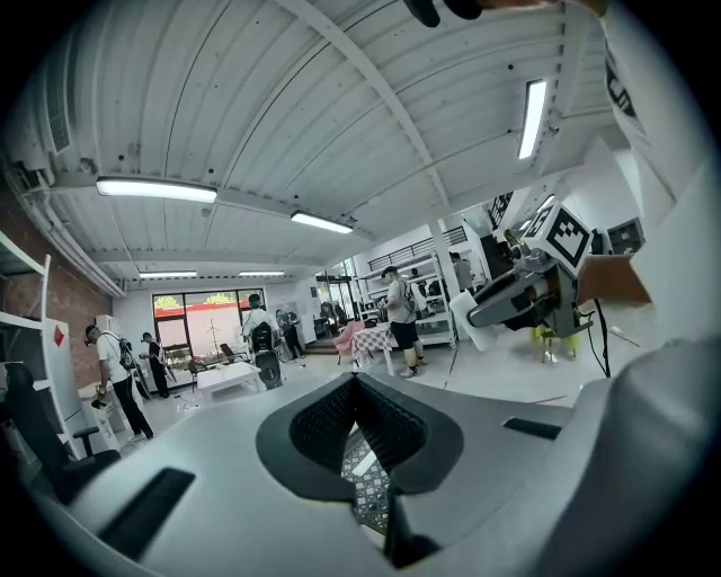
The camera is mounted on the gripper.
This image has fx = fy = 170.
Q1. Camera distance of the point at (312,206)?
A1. 8.6 feet

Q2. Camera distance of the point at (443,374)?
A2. 6.9 feet

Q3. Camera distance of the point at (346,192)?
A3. 8.1 feet

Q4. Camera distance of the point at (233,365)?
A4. 5.7 feet

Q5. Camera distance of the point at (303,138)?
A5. 4.5 feet

